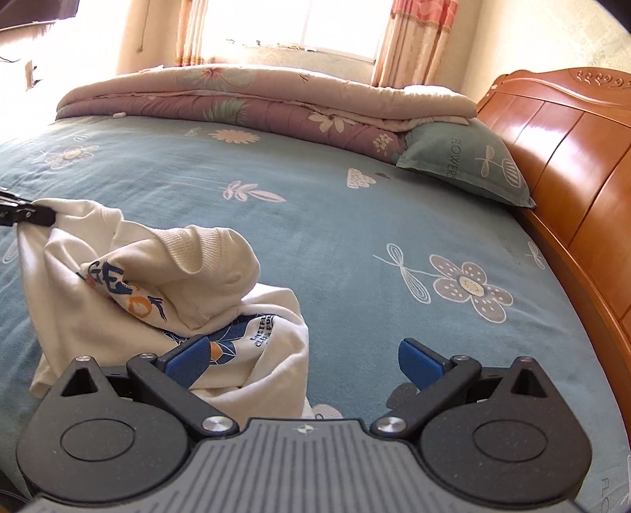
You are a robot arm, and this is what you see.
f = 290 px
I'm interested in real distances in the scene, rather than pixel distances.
The straight-line distance between the spot at pixel <279, 110> and the spot at pixel <333, 286> is 74.7 cm.
Of the spot at pixel <333, 286> and the spot at pixel <274, 70>, the camera is closer to the spot at pixel <333, 286>.
The spot at pixel <279, 110> has a depth from the camera of 85.6 cm.
The spot at pixel <442, 286> lies at roughly 39.9 cm from the camera.
Measured from the camera, the spot at pixel <516, 367> is 7.1 cm away.
Looking through the camera, the spot at pixel <463, 44> is about 160.9 cm away.
